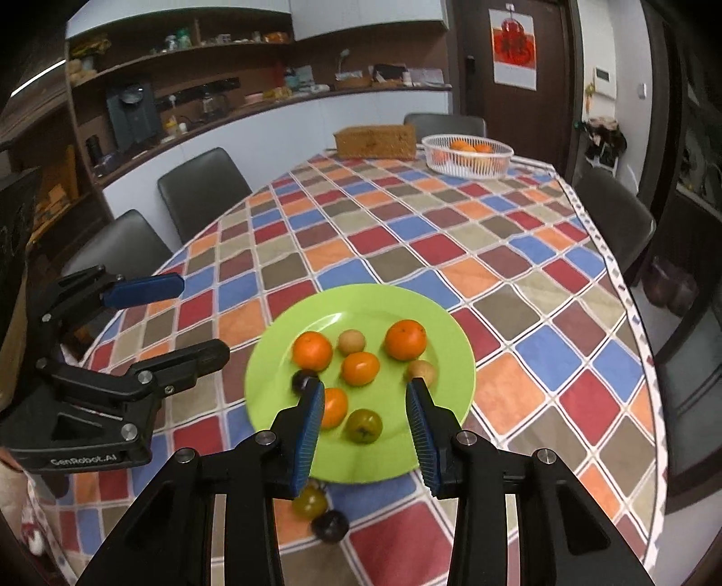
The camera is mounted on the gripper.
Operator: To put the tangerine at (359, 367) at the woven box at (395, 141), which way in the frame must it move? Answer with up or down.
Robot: Up
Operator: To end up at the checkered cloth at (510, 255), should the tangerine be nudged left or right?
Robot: Right
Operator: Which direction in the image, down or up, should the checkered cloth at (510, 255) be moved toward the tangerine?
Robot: Down
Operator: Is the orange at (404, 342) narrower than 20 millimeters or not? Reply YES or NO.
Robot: NO
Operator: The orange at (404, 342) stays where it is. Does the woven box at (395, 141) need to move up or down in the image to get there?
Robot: Down
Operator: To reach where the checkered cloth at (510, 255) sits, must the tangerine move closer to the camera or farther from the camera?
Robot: Farther
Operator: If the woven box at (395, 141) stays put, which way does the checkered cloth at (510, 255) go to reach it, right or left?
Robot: Left
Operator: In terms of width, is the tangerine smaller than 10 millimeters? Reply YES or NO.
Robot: NO
